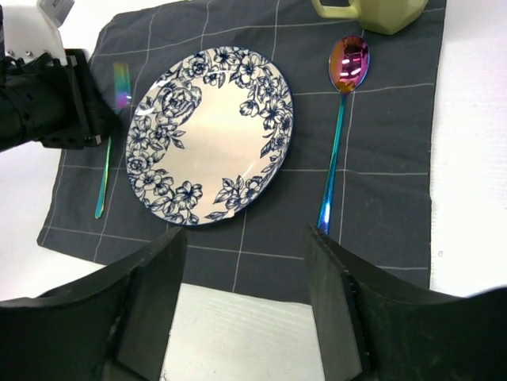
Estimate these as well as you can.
Report fingertip-to-blue-floral plate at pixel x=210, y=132 range.
23.7 cm
Is 20 cm more than the distance from the fingertips to the iridescent spoon at pixel x=349, y=59?
no
